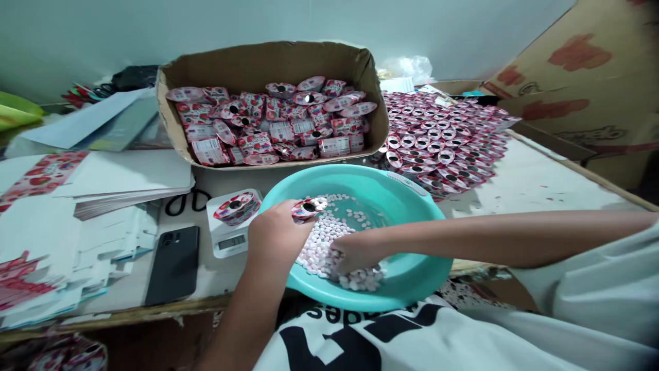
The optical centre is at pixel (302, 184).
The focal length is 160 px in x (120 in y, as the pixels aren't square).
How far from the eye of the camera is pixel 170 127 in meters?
0.368

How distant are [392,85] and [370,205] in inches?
34.23

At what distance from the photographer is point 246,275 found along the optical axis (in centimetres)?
20.1

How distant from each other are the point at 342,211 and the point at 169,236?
405mm

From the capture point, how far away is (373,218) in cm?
37.6

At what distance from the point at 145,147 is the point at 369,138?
24.90 inches

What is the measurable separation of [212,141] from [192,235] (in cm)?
30.0

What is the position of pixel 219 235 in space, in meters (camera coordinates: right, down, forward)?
(-0.175, 0.144, 0.343)

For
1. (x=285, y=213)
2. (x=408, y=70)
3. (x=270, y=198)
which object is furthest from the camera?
(x=408, y=70)

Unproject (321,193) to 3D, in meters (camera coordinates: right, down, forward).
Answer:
(0.051, 0.030, 0.418)

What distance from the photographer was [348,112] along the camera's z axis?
1.365 feet

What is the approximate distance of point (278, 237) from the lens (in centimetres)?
21.0

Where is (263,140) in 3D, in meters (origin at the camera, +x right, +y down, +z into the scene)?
(-0.103, -0.156, 0.434)

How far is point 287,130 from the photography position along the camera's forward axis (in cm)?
46.7

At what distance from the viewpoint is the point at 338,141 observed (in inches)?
17.28

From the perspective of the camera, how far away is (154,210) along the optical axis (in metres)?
0.408

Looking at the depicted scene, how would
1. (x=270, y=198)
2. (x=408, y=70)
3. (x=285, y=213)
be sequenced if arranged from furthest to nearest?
(x=408, y=70) → (x=270, y=198) → (x=285, y=213)

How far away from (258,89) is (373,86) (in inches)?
12.63

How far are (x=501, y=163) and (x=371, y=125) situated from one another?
439mm

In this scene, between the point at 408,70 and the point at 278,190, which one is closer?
the point at 278,190

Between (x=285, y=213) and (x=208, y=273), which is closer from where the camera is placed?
(x=285, y=213)

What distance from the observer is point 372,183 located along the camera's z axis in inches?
13.93

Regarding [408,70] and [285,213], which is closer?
[285,213]
